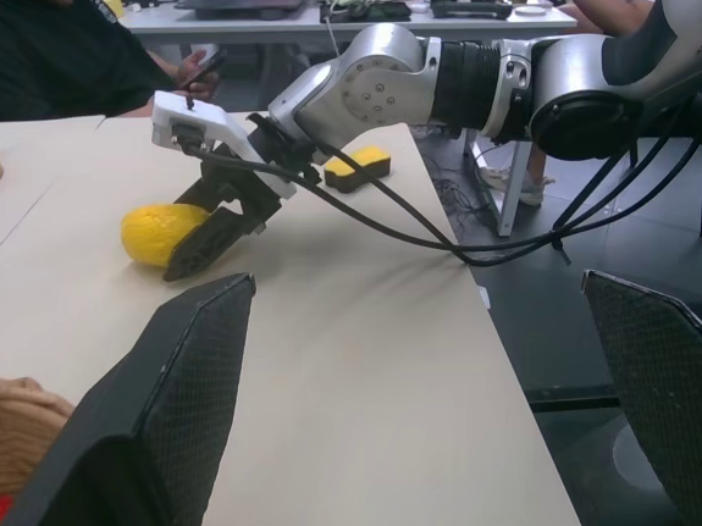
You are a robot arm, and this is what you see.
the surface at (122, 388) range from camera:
6 centimetres.
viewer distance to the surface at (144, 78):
96 centimetres.
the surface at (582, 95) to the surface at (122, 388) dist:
32 centimetres.
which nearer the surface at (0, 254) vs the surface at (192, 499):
The surface at (192, 499).
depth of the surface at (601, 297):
9 centimetres.
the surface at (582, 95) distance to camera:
30 centimetres.
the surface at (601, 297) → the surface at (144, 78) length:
105 centimetres.
